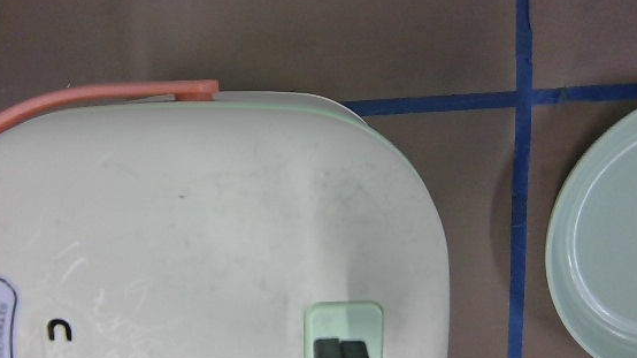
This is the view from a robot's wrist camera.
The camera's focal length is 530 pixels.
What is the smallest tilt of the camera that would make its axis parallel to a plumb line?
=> about 13°
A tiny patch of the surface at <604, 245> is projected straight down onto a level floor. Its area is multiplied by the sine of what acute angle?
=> about 84°
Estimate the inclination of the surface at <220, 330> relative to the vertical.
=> about 89°
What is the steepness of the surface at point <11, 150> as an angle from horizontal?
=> about 38°
